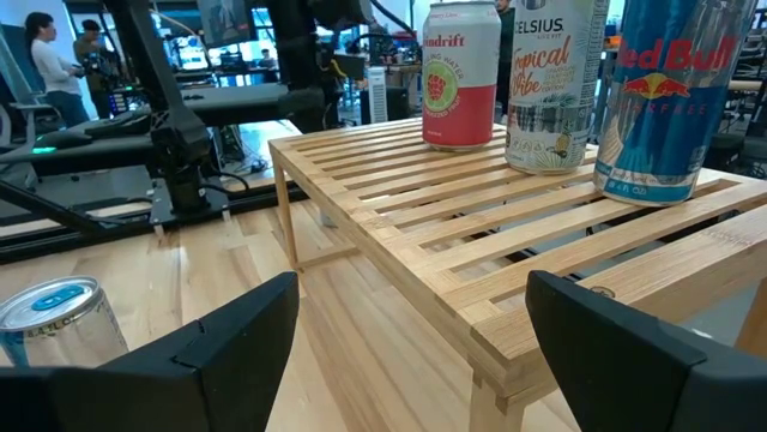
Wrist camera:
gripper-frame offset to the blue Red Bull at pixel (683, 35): Right by 0.13 meters, then up by 0.07 meters, then forward by 0.11 meters
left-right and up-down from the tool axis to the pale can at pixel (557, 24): Right by 0.10 meters, then up by 0.08 meters
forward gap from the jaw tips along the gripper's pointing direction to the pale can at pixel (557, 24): 0.17 meters
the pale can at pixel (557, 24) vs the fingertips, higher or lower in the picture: Higher
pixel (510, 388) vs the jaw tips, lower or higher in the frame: Lower
